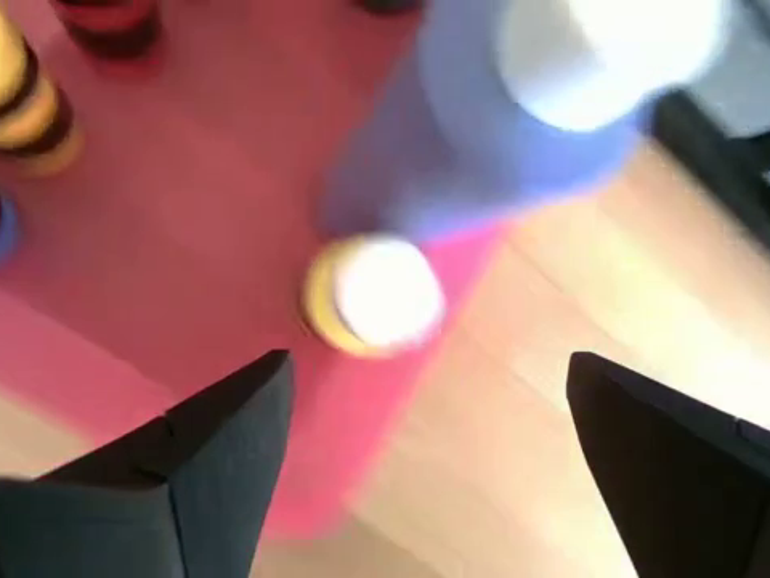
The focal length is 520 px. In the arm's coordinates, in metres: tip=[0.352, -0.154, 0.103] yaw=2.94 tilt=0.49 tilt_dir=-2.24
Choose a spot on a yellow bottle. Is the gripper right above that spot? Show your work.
Yellow bottle: at (369, 296)
Where the gripper would land: (347, 348)
Error right in the image ≈ -0.010 m, after correcting for the viewing angle (in raw pixels, the point is right of the landing spot)
Error up in the image ≈ 0.016 m
Image right, in the arm's axes = (cos(yaw), sin(yaw)) = (cos(2.94), sin(2.94)) = (-0.980, 0.200)
Image up, in the arm's axes = (-sin(yaw), cos(yaw)) = (-0.200, -0.980)
Move = error right × image right + error up × image up = -0.010 × (-0.980, 0.200) + 0.016 × (-0.200, -0.980) = (0.007, -0.018) m
New position = tip + move = (0.352, -0.154) + (0.007, -0.018) = (0.359, -0.172) m
Distance to move = √(0.007² + (-0.018)²) = 0.019 m
Lined up (within 0.02 m)? 0.019 < 0.02, so yes
